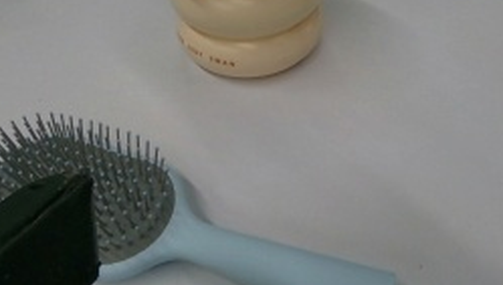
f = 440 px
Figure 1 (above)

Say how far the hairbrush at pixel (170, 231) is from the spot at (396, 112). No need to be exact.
Best guess: 159 mm.

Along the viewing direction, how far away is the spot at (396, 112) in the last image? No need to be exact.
Close to 276 mm.

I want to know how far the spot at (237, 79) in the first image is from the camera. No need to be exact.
Close to 304 mm.

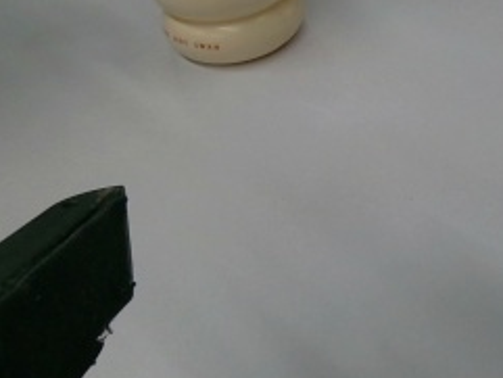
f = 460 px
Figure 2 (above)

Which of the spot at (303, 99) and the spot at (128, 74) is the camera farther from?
the spot at (128, 74)

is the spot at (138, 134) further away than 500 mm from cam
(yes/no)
no

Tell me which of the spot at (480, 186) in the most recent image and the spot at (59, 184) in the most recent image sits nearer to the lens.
Closer: the spot at (480, 186) in the most recent image

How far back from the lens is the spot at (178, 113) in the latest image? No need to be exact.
Somewhere near 293 mm.

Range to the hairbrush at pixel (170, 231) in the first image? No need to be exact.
Roughly 213 mm.

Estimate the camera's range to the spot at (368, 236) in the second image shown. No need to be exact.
Looks like 207 mm.

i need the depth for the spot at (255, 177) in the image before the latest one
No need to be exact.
About 253 mm from the camera.

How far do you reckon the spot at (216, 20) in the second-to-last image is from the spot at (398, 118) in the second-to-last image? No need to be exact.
Around 127 mm, point to point.

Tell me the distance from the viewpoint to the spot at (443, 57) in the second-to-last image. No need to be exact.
Around 305 mm.

